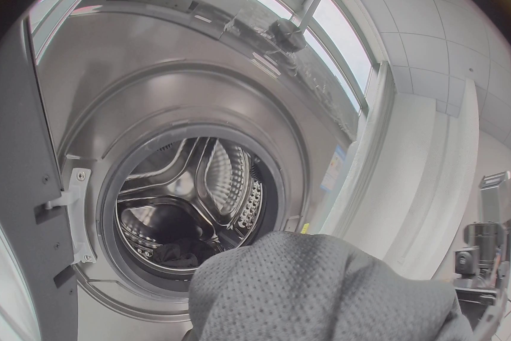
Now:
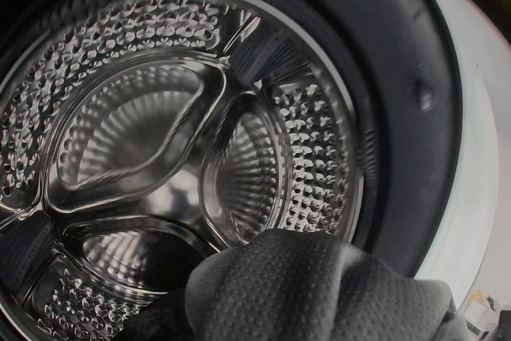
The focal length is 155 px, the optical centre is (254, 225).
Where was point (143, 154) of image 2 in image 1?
[162, 163]
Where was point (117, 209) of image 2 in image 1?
[145, 192]
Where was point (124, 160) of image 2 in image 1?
[152, 166]
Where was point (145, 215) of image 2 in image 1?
[162, 195]
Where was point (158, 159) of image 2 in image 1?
[171, 167]
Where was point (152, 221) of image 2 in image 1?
[166, 199]
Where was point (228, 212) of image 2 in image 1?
[210, 194]
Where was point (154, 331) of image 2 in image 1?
[170, 252]
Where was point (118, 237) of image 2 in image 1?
[142, 208]
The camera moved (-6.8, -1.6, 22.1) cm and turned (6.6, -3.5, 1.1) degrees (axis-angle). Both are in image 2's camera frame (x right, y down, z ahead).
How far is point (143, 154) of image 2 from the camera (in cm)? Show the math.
Same point in image 1: (162, 163)
Lens distortion: too large to triangulate
Estimated depth: about 19.1 cm
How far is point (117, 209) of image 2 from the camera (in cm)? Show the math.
Same point in image 1: (145, 192)
Lens distortion: too large to triangulate
Estimated depth: about 20.1 cm
